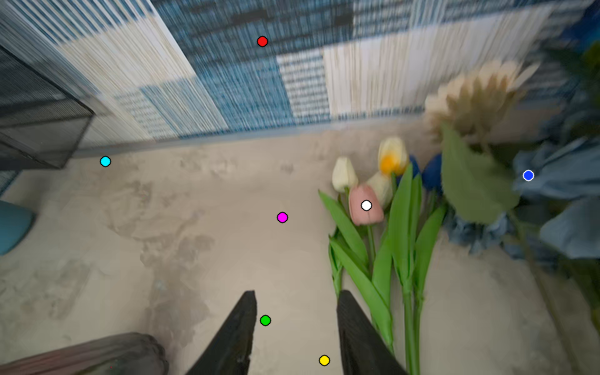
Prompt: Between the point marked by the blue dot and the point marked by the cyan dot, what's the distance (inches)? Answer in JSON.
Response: {"answer_in": 27.2}

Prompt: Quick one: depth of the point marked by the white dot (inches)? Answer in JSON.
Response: {"answer_in": 9.1}

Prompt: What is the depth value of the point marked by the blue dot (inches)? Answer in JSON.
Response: {"answer_in": 6.4}

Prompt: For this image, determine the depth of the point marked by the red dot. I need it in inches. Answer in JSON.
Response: {"answer_in": 11.8}

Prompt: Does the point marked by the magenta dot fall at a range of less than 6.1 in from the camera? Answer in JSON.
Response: {"answer": false}

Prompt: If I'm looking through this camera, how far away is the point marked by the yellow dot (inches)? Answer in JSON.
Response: {"answer_in": 8.4}

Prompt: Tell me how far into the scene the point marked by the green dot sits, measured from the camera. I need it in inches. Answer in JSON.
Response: {"answer_in": 9.6}

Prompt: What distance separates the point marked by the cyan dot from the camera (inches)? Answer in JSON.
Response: {"answer_in": 18.8}

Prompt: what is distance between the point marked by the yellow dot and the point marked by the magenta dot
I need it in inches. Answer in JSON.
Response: {"answer_in": 6.2}

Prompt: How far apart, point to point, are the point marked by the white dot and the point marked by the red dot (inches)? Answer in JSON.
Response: {"answer_in": 10.0}

